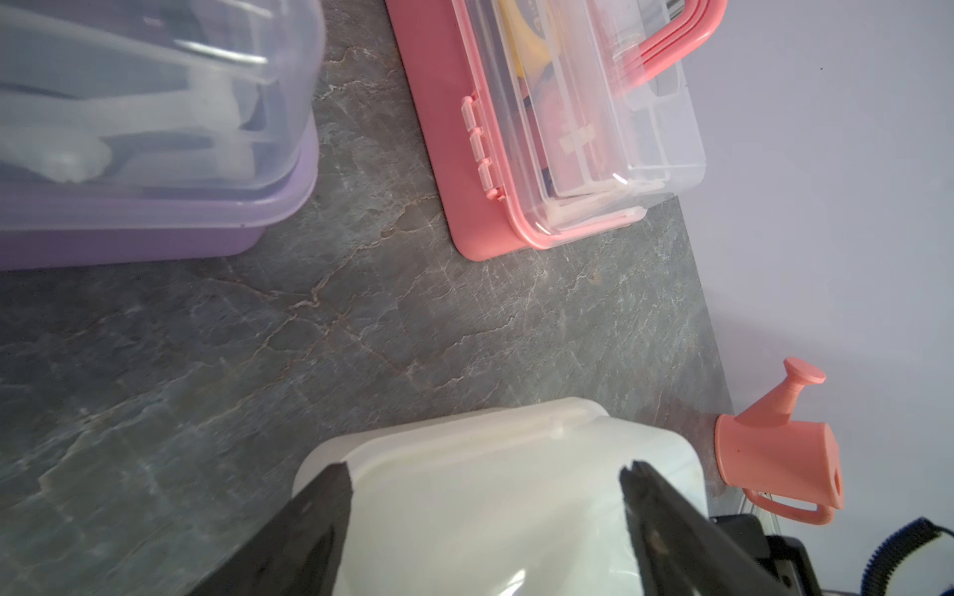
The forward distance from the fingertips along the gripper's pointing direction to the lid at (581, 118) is 12.5 centimetres.
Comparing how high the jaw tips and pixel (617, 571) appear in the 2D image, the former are higher.
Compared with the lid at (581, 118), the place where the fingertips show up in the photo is lower.
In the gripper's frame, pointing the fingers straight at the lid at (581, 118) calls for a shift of 5.0 centimetres right and 8.5 centimetres up.
